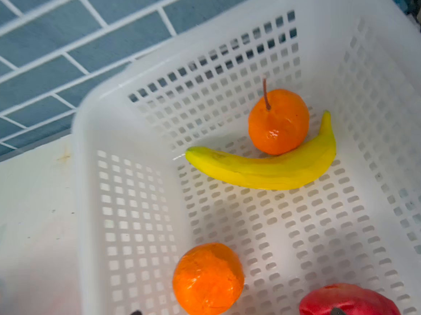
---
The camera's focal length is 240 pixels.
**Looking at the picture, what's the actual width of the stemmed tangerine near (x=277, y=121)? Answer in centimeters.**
Looks like 5.8 cm.

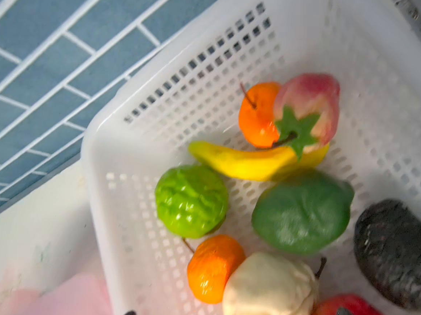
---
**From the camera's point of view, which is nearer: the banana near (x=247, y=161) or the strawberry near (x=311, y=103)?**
The strawberry is in front.

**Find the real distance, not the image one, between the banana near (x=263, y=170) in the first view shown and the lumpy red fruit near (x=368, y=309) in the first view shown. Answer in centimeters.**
Somewhere around 12.7 cm.

